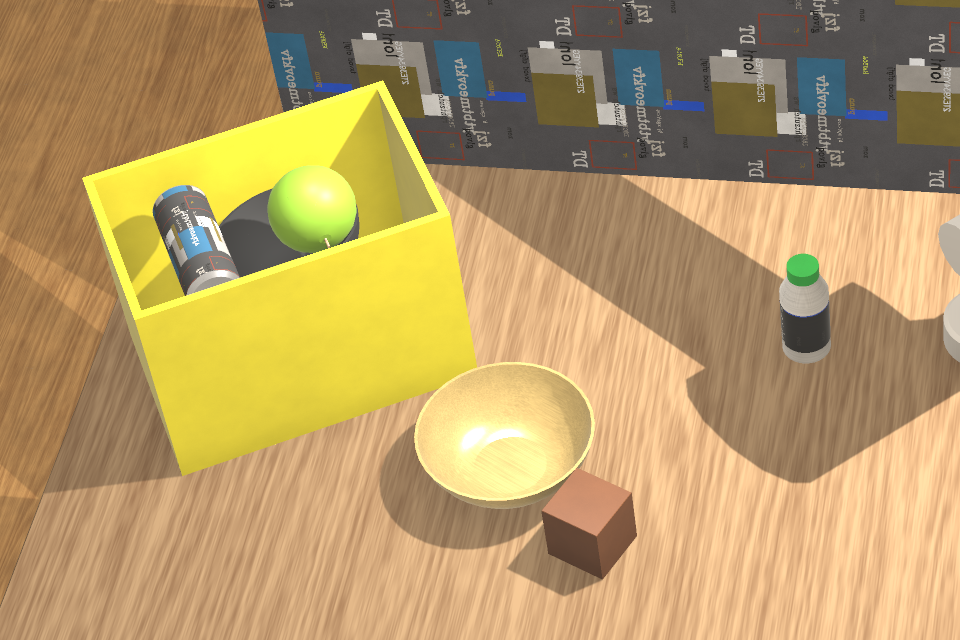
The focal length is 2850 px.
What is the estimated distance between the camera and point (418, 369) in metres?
2.711

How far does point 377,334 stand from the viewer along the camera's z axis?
266.0cm

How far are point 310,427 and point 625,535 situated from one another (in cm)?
34.1

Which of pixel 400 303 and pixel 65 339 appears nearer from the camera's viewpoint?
pixel 400 303

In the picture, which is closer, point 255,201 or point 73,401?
point 255,201

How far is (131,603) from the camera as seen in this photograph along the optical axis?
260.5cm

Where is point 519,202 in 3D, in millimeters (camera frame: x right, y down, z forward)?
(40, -120, 2898)

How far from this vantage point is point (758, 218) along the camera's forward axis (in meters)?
2.843

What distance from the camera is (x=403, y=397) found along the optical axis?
8.960 feet

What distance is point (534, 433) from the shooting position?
8.791 ft

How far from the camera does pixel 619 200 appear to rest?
113.51 inches

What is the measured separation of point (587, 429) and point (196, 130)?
183.4cm

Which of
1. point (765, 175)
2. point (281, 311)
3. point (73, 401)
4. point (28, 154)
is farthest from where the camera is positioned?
point (28, 154)

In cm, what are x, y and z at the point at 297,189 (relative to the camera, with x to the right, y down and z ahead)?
(-16.8, -12.0, 261.9)

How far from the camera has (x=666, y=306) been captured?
2777 millimetres

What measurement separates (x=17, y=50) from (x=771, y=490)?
7.325 feet

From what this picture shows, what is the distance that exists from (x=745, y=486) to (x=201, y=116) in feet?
6.322
